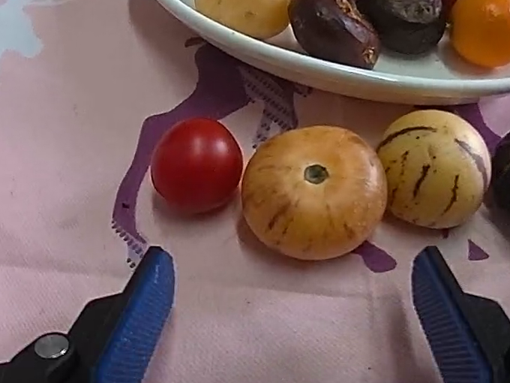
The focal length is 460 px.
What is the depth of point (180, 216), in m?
0.150
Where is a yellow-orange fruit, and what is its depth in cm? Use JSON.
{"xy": [314, 190], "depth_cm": 12.9}
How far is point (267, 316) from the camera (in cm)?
13.0
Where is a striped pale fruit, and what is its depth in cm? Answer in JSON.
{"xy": [434, 167], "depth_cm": 13.5}
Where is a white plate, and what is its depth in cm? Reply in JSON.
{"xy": [448, 90], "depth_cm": 15.0}
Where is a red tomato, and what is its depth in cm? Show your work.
Position in the image: (196, 164)
Opposite edges: (196, 117), (196, 215)
Size in the image = 215 − 117 = 98 px
Actual size ≈ 3.1 cm
Depth = focal length × actual size ÷ size in the image = 460 × 3.1 ÷ 98 = 14.6 cm
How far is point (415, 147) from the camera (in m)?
0.139
